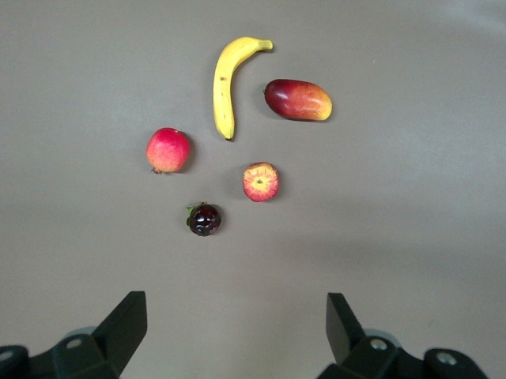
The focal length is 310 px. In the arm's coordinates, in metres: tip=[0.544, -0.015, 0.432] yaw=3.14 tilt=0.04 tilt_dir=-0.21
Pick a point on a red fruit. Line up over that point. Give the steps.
Red fruit: at (168, 149)
Going straight down, the gripper lands at: (258, 206)
Offset right in the image: about -0.151 m
Offset up in the image: about 0.110 m
Image right, in the arm's axes = (cos(yaw), sin(yaw)) = (cos(3.14), sin(3.14)) = (-1.000, 0.002)
Image up, in the arm's axes = (-sin(yaw), cos(yaw)) = (-0.002, -1.000)
Move = offset right * image right + offset up * image up = -0.151 * (-1.000, 0.002) + 0.110 * (-0.002, -1.000) = (0.151, -0.110) m
Goal = tip + move = (0.544, -0.015) + (0.151, -0.110) = (0.695, -0.125) m
Distance to move = sqrt(0.151^2 + (-0.110)^2) = 0.187 m
Lined up to begin with (within 0.02 m)? 0.187 >= 0.02, so no
